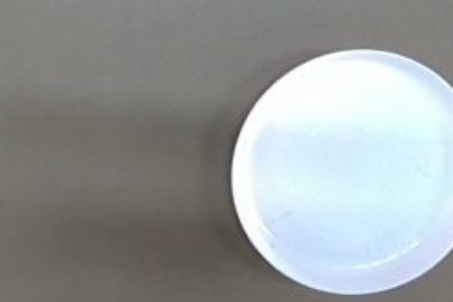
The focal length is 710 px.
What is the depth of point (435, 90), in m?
0.507
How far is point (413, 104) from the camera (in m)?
0.516
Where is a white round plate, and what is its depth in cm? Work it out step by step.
Position in the image: (361, 153)
Edge pixels: (268, 261), (447, 82)
Size in pixels = √((447 − 268)² + (261 − 82)²) = 253 px
Actual size ≈ 18.4 cm
Distance = focal length × actual size / size in pixels = 710 × 18.4 / 253 = 51.6 cm
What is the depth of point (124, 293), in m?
0.548
